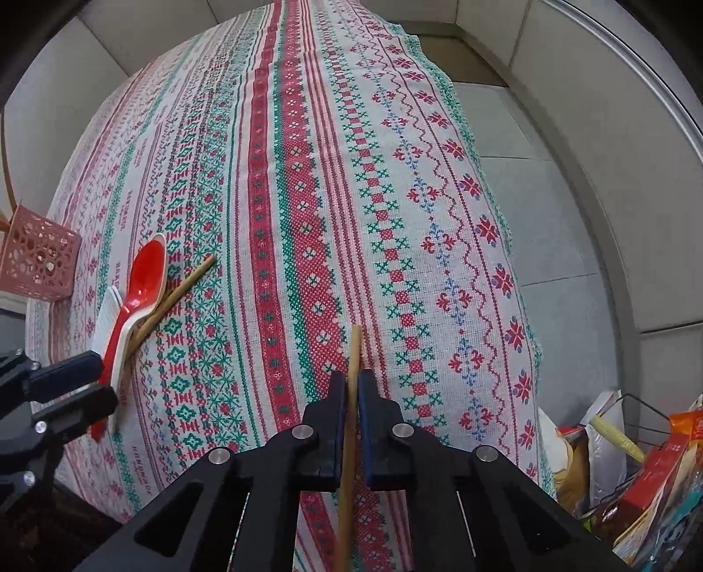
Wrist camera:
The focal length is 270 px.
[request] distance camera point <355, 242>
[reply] 138 millimetres
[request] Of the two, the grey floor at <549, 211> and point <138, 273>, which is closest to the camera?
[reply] point <138, 273>
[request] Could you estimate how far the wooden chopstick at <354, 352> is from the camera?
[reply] 129 millimetres
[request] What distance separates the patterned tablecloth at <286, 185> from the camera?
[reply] 149 millimetres
